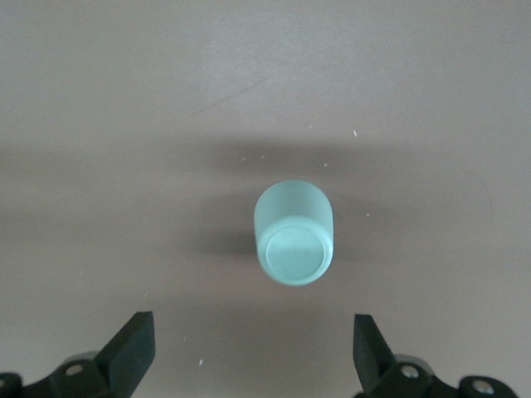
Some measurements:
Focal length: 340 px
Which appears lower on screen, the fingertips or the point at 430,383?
The point at 430,383 is lower in the image.
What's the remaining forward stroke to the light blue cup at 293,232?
That'd be 8.8 cm.
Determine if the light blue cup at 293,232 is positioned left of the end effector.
No
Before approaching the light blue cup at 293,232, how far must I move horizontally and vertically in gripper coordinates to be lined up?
It's 2.2 cm to the right and 2.5 cm up in the gripper's frame.
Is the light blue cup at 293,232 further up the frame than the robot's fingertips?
Yes.
